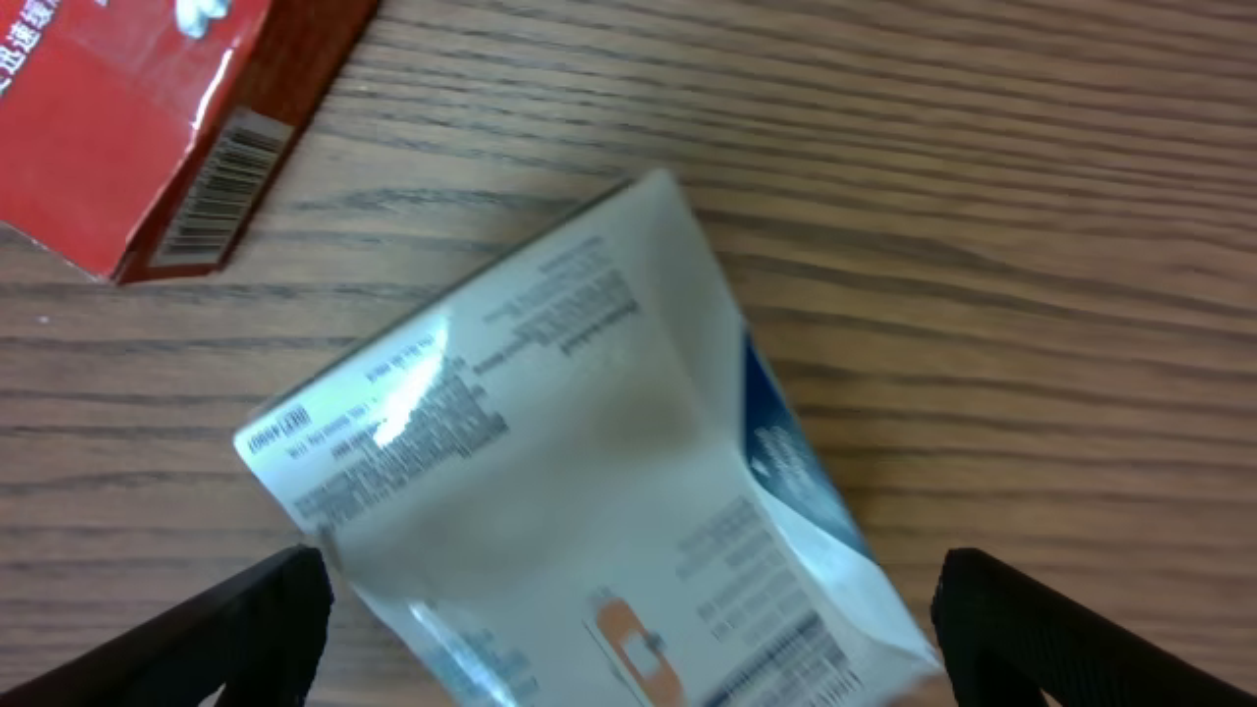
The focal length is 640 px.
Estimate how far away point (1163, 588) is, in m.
0.170
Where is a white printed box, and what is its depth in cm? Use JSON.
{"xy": [570, 452], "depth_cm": 10.2}
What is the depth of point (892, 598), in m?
0.114
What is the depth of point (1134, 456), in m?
0.160
